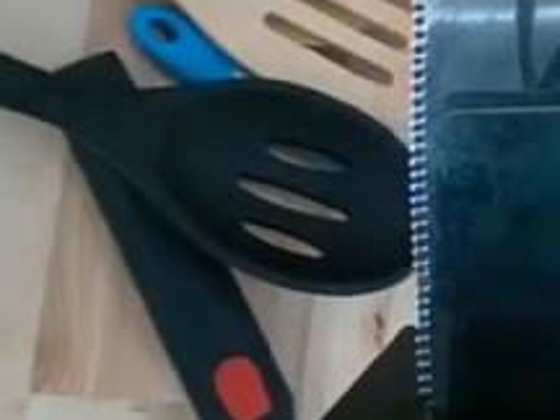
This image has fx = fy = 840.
Determine whether the surface at <120, 403> is positioned at a distance of less than 20 cm from the camera.
1) No
2) Yes
1) No
How far do you reckon the serrated knife at <512, 86> is from the surface at <115, 312>?
1) 6.6 cm
2) 11.4 cm
3) 3.8 cm
4) 19.6 cm
4) 19.6 cm
Judging from the image, how far is the surface at <94, 221> from the surface at <504, 211>?
1) 28.2 cm
2) 18.9 cm
3) 42.0 cm
2) 18.9 cm
Could you estimate how much farther the surface at <403, 315> is from the camera than the surface at <239, 359>?
1) 1.8 cm
2) 3.7 cm
2) 3.7 cm
depth of the serrated knife at <512, 86>
1) 11.4 cm
2) 18.2 cm
3) 7.1 cm
4) 29.1 cm
3) 7.1 cm
Checking: how far is the surface at <397, 141> from my camera right now?
1) 13.2 cm
2) 7.2 cm
3) 24.2 cm
4) 44.3 cm
3) 24.2 cm
Please report the distance between the lens and the surface at <504, 211>.
1) 7.4 cm
2) 14.6 cm
1) 7.4 cm
Under 10 cm from the camera, the surface at <115, 312>?
1) No
2) Yes
1) No
